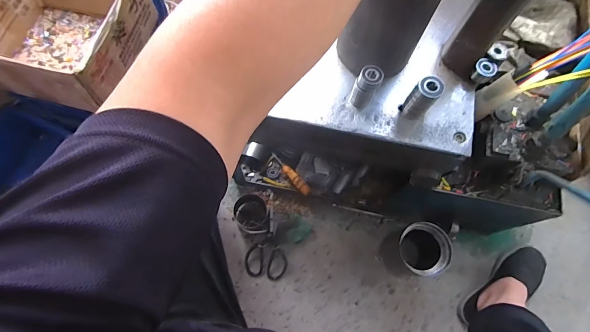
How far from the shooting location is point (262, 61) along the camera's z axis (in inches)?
7.74

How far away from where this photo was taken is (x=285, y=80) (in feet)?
0.76

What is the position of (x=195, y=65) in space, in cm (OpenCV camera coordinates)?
(-5.4, -5.4, 18.3)

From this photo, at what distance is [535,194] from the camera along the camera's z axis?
0.74m

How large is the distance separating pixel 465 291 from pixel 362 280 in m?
0.28

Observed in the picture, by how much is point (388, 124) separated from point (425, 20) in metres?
0.16

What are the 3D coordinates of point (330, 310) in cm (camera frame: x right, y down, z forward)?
(9.3, 38.2, 87.9)

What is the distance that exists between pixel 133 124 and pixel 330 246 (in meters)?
0.81

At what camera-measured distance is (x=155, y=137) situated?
0.575 ft

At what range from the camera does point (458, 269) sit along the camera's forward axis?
93.1 centimetres

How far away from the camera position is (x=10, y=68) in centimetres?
61.5

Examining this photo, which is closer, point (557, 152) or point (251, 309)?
point (557, 152)

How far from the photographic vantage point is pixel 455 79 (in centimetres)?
59.7

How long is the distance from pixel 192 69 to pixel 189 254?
10.6cm

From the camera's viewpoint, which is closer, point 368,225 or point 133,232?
point 133,232

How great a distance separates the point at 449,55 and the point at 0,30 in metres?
0.92

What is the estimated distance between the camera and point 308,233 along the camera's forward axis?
36.71 inches

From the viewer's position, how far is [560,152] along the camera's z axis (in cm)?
65.1

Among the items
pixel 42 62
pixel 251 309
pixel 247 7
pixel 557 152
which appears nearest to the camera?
pixel 247 7

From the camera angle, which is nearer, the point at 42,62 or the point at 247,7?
the point at 247,7

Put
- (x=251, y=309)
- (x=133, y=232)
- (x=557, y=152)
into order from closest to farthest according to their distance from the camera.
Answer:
1. (x=133, y=232)
2. (x=557, y=152)
3. (x=251, y=309)

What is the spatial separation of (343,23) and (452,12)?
507mm

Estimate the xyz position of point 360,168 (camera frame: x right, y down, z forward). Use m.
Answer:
(0.181, 0.008, 0.940)
